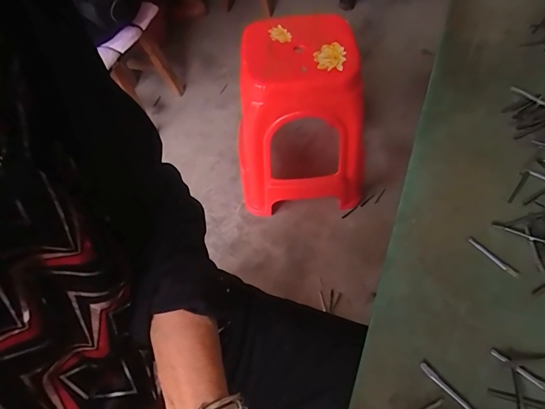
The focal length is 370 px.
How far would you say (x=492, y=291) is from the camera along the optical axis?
16.99 inches

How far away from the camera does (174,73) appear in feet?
5.33

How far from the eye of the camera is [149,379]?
34.0 centimetres

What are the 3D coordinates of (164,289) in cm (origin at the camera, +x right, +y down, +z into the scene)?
(-8.8, 6.9, 29.9)

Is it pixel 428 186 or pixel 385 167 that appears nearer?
pixel 428 186

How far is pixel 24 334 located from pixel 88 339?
0.06 meters

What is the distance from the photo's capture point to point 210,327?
0.30 meters

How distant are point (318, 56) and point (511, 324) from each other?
2.470ft

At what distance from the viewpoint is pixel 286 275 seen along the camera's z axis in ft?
3.67

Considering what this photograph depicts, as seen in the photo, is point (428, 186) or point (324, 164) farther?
point (324, 164)

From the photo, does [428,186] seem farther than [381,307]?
Yes

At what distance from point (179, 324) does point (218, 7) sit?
82.56 inches

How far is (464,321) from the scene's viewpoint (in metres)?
0.41

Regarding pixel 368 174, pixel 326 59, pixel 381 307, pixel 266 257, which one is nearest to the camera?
pixel 381 307

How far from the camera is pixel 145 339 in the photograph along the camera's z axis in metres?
0.32

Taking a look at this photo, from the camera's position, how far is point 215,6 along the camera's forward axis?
6.700 ft

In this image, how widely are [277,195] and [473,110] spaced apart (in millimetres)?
648

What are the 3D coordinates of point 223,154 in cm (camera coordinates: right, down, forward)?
(-19.4, -20.1, 147.7)

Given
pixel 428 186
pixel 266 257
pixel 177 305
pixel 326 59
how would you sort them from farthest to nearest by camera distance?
pixel 266 257, pixel 326 59, pixel 428 186, pixel 177 305

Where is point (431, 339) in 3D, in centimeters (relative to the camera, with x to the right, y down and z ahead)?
(17.6, 15.0, 40.3)

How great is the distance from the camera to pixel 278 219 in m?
1.23

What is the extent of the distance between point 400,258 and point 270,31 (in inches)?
31.63

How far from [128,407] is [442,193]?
45.2 cm
